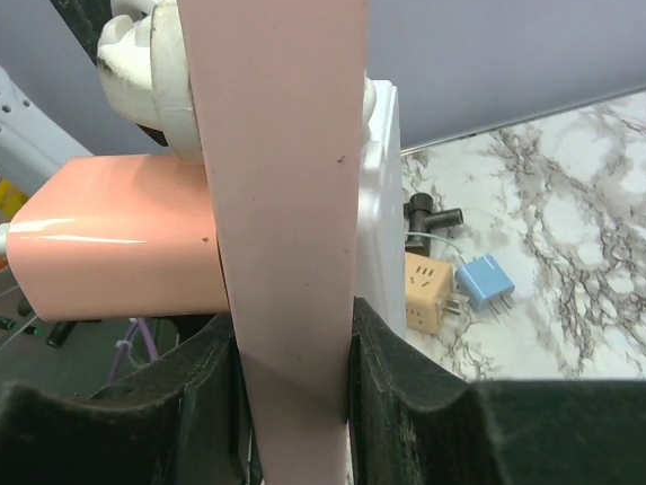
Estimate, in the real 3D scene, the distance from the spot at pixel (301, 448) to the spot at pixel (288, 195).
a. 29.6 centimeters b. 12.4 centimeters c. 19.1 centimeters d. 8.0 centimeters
d
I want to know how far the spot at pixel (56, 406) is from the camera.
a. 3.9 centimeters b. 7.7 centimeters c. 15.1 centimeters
a
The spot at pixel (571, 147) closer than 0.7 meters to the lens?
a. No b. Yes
b
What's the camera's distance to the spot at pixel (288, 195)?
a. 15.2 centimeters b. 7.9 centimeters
b
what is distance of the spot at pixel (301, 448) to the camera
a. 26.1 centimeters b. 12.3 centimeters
b
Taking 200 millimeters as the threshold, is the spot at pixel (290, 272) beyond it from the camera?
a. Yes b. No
b
